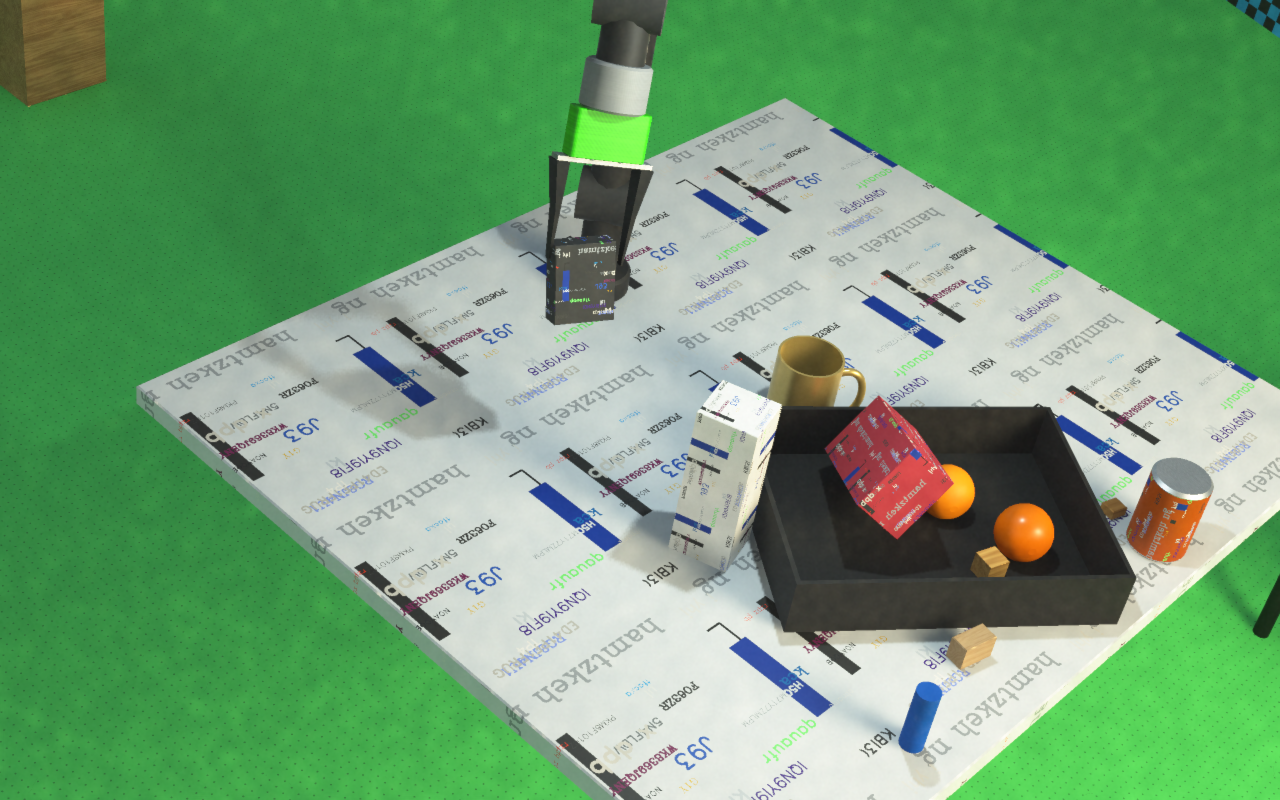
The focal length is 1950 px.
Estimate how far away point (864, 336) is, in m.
2.605
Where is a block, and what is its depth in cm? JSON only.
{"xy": [1113, 508], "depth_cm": 237.9}
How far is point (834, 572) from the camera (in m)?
2.235
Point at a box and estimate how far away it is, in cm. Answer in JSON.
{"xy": [581, 280], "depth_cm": 217.0}
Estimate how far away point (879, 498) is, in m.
2.192
